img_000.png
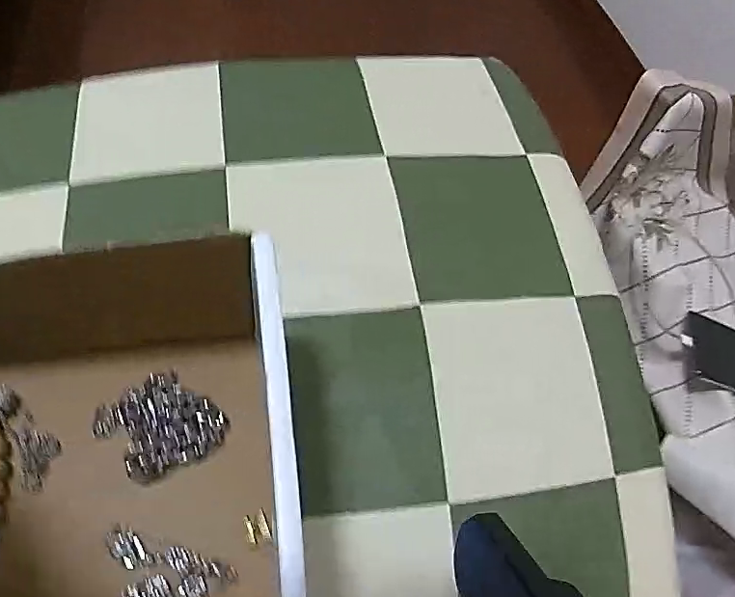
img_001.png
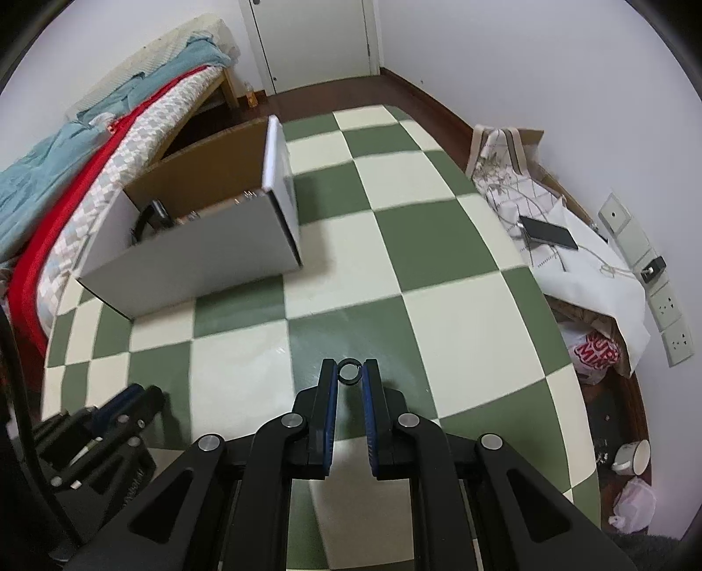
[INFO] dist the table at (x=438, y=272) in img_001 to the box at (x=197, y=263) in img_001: 6.4 inches
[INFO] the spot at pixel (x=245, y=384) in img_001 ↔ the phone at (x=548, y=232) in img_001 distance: 24.5 inches
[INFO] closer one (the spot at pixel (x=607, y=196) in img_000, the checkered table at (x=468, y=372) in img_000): the checkered table at (x=468, y=372) in img_000
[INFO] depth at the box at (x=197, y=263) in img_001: 6.2 inches
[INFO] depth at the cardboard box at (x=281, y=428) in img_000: 5.6 inches
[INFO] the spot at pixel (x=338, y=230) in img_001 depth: 8.0 inches
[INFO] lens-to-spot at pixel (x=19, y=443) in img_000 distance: 7.7 inches
